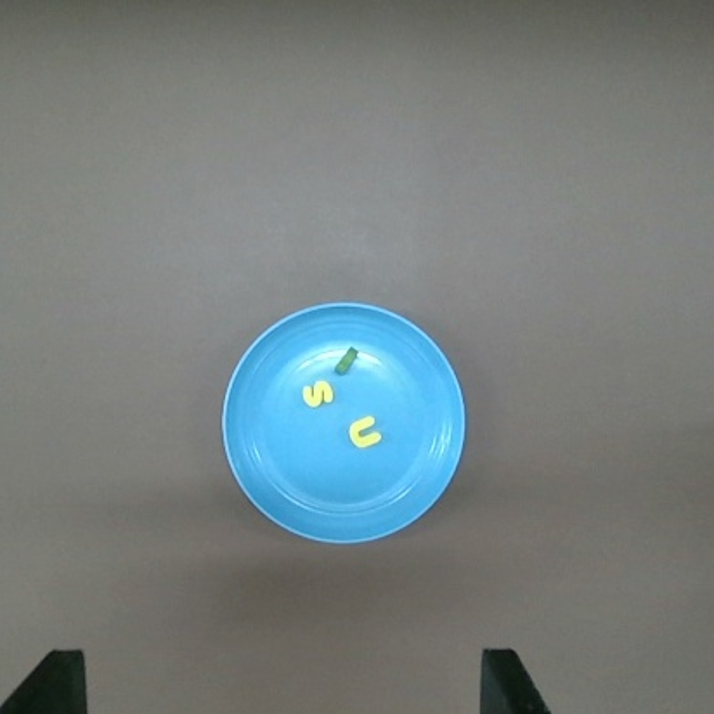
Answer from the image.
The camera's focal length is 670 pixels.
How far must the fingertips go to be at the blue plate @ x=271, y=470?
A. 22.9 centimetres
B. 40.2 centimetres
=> B.
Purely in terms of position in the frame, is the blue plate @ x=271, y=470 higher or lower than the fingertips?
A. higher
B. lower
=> A.
